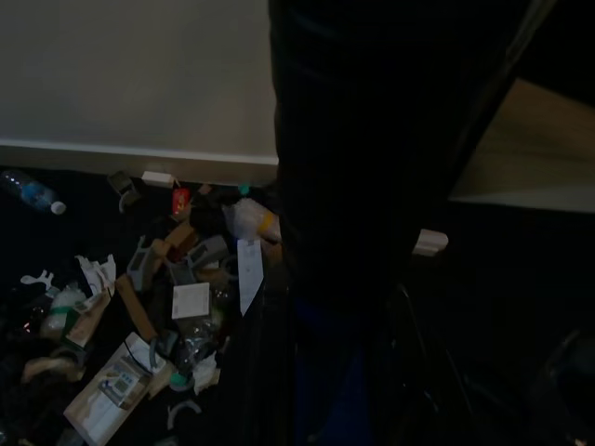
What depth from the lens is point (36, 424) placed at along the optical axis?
576 mm

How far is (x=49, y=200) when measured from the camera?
0.782 metres

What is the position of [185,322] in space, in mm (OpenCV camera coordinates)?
(-197, 171, 642)

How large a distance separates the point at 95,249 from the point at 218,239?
0.261 metres

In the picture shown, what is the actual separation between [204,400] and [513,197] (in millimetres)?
774

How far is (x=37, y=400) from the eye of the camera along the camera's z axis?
0.586 m

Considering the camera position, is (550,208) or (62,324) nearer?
(62,324)

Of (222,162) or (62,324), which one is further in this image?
(222,162)

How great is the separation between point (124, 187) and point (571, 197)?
100.4 cm

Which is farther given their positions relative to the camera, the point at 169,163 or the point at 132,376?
the point at 169,163

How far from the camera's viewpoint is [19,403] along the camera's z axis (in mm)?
568

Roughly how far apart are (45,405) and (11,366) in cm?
8.2

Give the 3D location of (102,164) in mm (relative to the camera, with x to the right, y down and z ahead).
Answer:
(-433, -132, 812)

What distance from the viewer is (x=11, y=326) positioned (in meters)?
0.617

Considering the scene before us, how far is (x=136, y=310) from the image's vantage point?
0.657m

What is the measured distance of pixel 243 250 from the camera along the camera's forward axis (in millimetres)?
700

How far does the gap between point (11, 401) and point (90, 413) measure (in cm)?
11.2

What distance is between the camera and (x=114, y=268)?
69.7cm

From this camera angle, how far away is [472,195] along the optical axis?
2.772 ft

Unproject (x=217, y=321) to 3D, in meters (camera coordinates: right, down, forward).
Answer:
(-0.144, 0.171, 0.650)

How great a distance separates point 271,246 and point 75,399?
1.370ft
